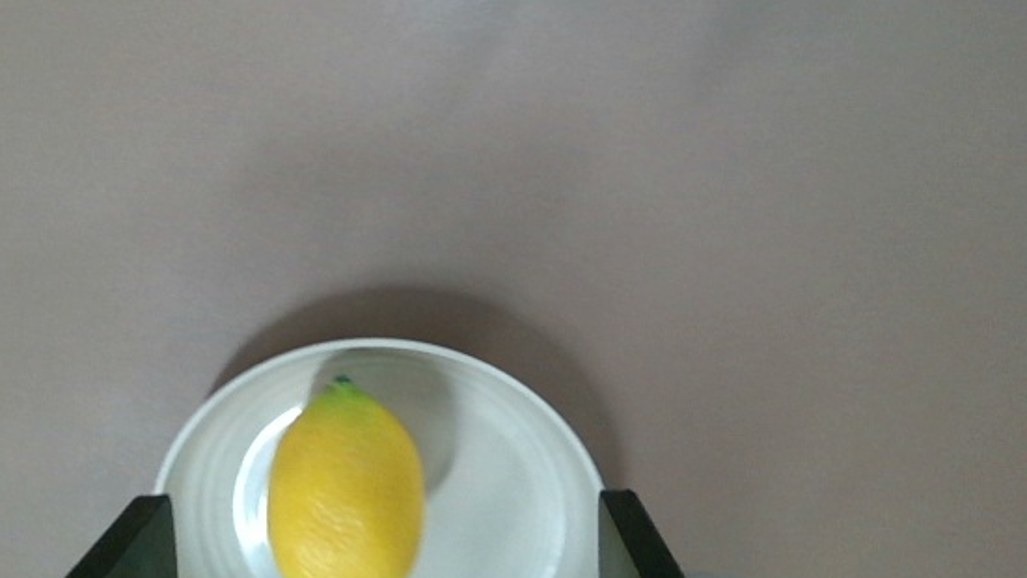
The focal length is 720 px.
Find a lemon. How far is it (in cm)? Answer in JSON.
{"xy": [345, 493], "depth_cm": 26.5}
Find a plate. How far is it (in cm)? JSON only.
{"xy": [526, 543], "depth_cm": 32.1}
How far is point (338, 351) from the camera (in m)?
0.300
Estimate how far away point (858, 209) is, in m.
0.295
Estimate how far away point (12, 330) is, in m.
0.311
